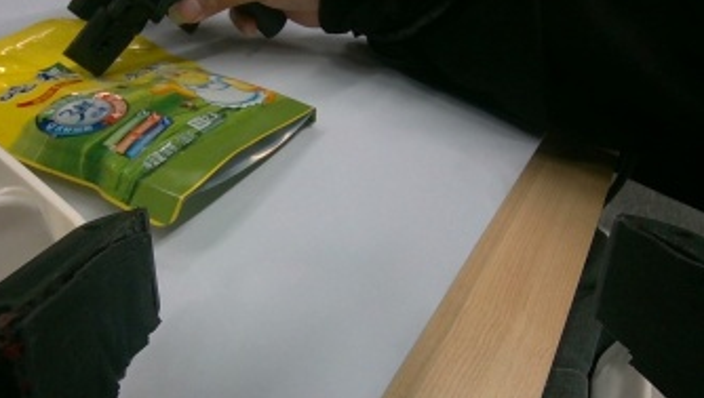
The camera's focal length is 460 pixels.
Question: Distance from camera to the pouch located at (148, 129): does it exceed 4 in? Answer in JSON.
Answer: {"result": true}

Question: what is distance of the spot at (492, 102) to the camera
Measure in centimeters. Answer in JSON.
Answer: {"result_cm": 35.7}

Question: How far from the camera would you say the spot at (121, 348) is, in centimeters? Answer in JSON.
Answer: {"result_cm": 7.5}

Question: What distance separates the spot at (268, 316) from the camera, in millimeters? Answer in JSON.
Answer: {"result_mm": 187}

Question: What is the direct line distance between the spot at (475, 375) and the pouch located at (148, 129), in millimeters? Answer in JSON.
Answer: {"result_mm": 196}

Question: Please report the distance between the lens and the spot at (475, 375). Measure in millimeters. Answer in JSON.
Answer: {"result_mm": 205}

